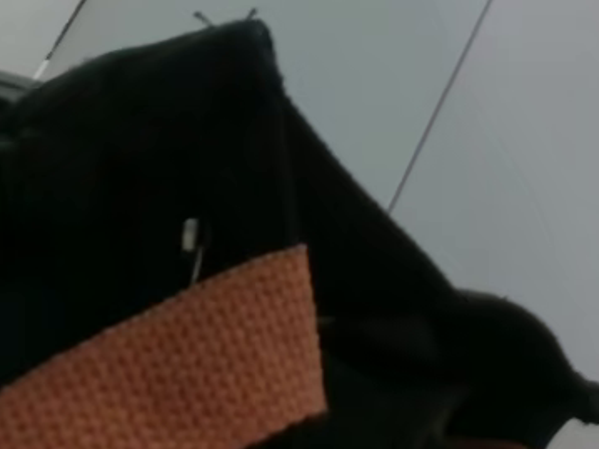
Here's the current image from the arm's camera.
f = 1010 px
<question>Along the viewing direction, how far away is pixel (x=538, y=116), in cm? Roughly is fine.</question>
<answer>67 cm</answer>
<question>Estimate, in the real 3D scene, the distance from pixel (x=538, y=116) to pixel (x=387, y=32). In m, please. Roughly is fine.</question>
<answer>0.15 m</answer>
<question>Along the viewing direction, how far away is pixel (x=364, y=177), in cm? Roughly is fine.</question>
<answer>71 cm</answer>
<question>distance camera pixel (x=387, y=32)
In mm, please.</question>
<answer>759 mm</answer>
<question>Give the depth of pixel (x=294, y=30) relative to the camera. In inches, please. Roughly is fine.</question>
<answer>32 in</answer>
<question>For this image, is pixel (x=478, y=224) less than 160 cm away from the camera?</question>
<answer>yep</answer>
